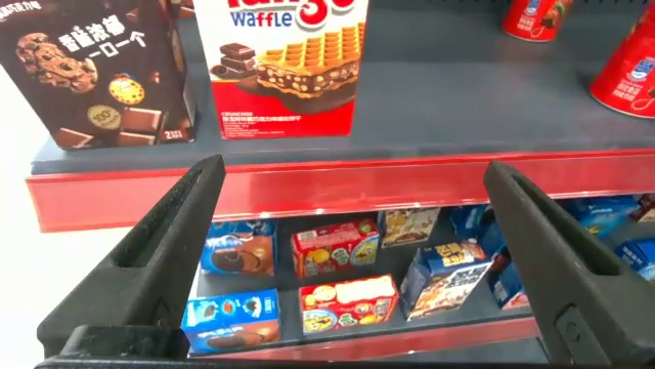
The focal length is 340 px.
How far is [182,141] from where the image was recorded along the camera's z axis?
25.0 centimetres

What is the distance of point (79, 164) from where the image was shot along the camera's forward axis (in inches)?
9.21

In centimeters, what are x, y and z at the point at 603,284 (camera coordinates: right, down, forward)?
(6.2, 2.2, 7.5)

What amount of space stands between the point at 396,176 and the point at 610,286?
0.613 feet

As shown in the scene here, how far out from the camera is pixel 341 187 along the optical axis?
0.851 ft

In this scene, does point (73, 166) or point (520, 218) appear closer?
point (520, 218)

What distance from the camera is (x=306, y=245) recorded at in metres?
0.55

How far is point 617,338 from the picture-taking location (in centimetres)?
6.7

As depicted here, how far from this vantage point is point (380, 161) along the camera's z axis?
0.25 meters

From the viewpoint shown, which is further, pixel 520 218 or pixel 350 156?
pixel 350 156

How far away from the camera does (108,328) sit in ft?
0.20

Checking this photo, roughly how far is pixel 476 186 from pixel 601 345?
0.21 metres

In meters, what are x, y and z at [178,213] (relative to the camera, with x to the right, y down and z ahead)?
(-0.042, 0.007, 0.093)

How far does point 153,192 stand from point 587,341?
252 millimetres

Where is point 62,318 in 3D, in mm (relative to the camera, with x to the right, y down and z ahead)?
(-52, 25, 65)

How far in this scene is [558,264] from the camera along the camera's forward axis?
8.4 centimetres

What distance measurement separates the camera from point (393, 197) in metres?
0.27

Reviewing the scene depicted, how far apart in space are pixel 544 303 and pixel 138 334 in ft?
0.32

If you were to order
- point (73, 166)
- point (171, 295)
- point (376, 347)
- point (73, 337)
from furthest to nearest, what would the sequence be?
1. point (376, 347)
2. point (73, 166)
3. point (171, 295)
4. point (73, 337)

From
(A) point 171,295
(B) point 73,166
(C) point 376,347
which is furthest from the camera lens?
(C) point 376,347

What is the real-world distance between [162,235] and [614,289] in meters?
0.11

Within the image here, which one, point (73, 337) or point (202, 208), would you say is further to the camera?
point (202, 208)

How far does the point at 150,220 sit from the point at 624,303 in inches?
4.44
